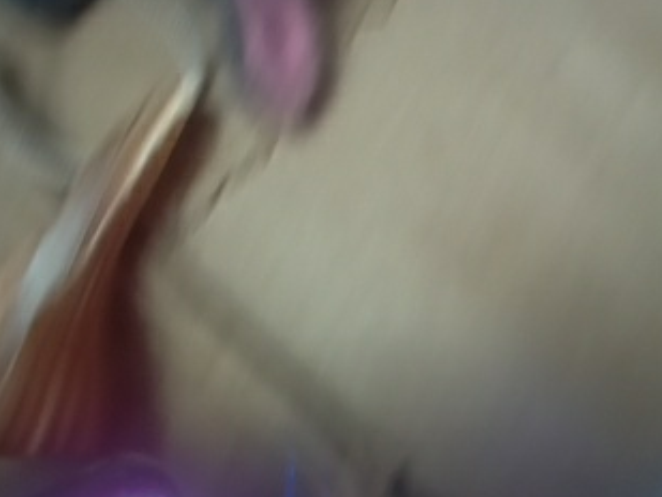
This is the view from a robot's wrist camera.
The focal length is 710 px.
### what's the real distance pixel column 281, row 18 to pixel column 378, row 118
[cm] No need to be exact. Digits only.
2

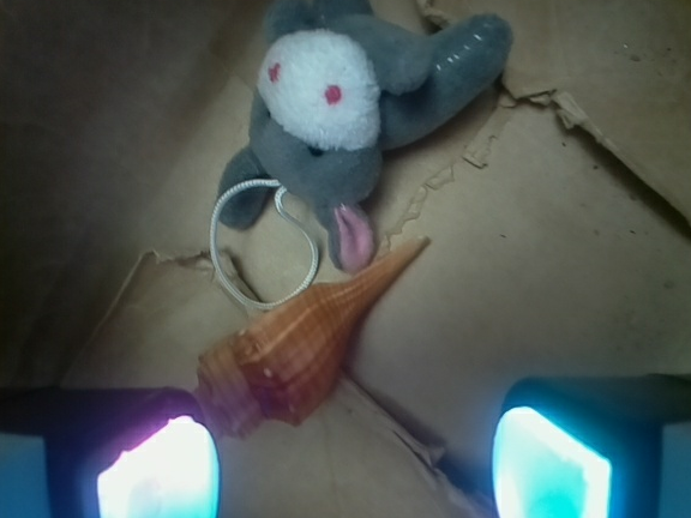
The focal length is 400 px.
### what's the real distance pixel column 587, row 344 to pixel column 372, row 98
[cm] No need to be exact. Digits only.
9

